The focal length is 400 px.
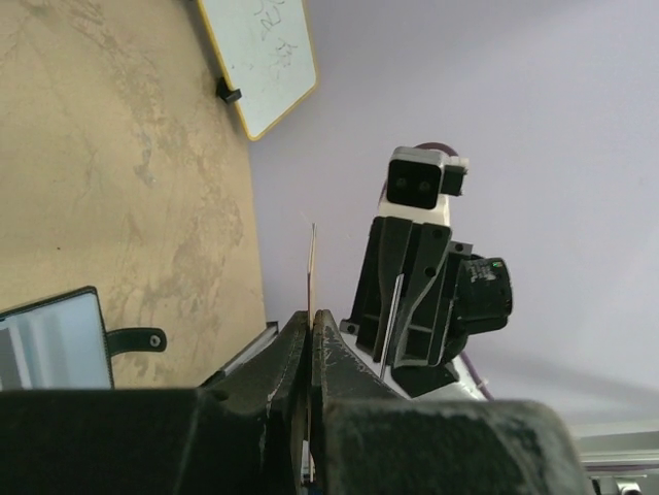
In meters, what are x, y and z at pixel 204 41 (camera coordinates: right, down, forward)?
(-0.194, -0.312, 0.592)

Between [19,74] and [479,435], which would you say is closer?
[479,435]

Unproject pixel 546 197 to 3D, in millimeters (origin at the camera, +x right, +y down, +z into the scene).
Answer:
(406, -103, 763)

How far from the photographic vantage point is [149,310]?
1.304 feet

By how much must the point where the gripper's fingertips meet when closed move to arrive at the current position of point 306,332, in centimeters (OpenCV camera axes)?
(0.0, -0.1, -3.2)

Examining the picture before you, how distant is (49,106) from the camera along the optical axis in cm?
29.4

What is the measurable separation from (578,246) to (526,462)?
34.39 inches

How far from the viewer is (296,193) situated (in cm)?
78.6

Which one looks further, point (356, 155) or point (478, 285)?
point (356, 155)

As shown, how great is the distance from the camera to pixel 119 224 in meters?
0.362

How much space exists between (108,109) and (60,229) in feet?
0.427

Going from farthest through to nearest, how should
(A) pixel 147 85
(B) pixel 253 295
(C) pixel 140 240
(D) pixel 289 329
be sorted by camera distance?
(B) pixel 253 295 → (A) pixel 147 85 → (C) pixel 140 240 → (D) pixel 289 329

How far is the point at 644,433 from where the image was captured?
0.798 m

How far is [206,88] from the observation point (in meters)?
0.586

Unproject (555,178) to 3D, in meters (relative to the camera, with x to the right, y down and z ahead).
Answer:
(0.421, -0.137, 0.758)

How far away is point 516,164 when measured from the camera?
0.760 metres

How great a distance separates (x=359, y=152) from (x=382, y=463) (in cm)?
77.6

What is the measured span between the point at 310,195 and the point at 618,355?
696 mm

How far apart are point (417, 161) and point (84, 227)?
269mm

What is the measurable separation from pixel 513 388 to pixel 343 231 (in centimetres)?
47.3

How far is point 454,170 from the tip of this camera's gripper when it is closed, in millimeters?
214

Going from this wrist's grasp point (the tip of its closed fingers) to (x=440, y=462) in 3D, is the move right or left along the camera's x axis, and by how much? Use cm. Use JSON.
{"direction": "right", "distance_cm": 1.6}

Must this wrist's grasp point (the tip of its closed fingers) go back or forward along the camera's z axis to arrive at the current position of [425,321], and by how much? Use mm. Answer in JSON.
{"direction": "forward", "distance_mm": 138}

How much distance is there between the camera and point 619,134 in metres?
0.737

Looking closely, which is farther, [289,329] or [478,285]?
[478,285]

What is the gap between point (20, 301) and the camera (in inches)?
10.07

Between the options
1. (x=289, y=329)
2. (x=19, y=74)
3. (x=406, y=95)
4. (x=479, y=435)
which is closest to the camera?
(x=479, y=435)
